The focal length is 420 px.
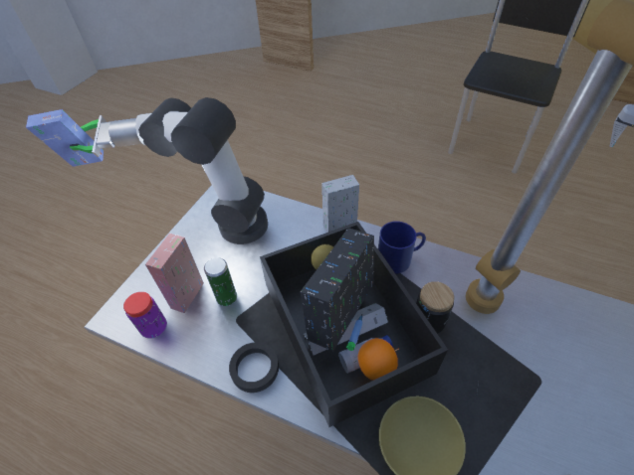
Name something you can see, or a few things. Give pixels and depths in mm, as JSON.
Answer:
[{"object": "box", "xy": [338, 288], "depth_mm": 798}, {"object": "jar", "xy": [144, 314], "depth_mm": 918}, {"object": "mug", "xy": [398, 238], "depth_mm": 1107}, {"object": "can", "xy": [220, 281], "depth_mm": 956}]

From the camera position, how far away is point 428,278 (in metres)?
1.07

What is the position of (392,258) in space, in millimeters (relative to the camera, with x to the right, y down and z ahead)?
(189, 53, 1037)

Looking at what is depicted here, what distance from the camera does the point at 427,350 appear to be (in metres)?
0.89

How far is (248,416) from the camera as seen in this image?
1.56 metres

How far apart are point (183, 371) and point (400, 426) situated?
0.48 metres

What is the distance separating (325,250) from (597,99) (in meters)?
0.57

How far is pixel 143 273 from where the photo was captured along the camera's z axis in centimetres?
111.1

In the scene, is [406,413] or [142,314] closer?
[406,413]

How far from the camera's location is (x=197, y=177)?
2437mm

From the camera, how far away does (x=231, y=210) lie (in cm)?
107.2

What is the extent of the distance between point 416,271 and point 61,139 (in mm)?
985

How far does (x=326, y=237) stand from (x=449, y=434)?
0.50 metres

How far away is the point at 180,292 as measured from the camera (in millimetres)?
988

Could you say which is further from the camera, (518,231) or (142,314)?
(142,314)

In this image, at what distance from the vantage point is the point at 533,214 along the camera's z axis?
764 mm

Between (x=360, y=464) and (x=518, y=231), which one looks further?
(x=360, y=464)

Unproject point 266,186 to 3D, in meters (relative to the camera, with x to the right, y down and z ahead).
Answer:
(-0.283, -0.288, 2.370)
